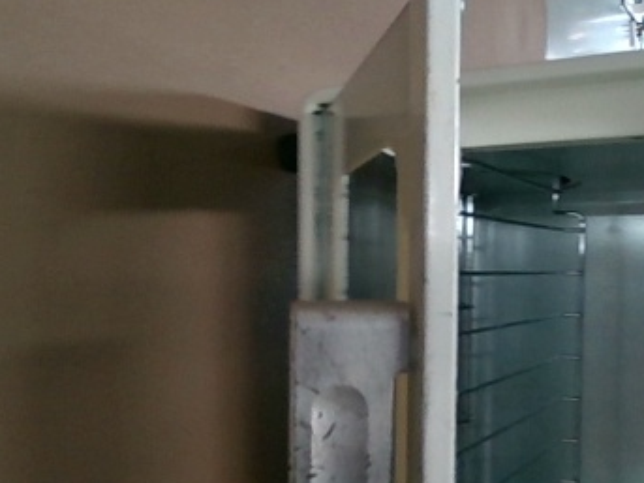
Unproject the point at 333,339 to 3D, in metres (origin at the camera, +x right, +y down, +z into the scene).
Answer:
(0.003, 0.022, 0.159)

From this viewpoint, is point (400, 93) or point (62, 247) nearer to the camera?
point (400, 93)

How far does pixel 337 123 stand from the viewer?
0.303m

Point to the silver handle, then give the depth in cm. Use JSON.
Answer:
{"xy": [346, 393], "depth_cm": 15.7}

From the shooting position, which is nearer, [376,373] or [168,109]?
[376,373]

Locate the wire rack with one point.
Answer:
(522, 410)

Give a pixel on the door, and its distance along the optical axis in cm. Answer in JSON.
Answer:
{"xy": [438, 185], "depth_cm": 14.9}

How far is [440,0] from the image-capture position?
154mm

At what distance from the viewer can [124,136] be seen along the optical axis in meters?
0.271

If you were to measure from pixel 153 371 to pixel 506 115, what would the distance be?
0.163 metres

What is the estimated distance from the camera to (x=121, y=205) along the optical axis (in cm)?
26.8

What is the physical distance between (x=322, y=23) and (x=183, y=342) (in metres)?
0.182

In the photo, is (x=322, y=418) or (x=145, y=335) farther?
(x=145, y=335)

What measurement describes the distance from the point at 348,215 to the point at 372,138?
6.4 centimetres

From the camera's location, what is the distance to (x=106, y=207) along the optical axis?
26.3 cm

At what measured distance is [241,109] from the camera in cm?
32.4

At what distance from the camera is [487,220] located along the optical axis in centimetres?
37.2

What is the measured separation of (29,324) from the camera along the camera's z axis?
236mm

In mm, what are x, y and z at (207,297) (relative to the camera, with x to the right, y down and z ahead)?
(-46, 24, 304)

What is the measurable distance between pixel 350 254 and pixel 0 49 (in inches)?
5.64
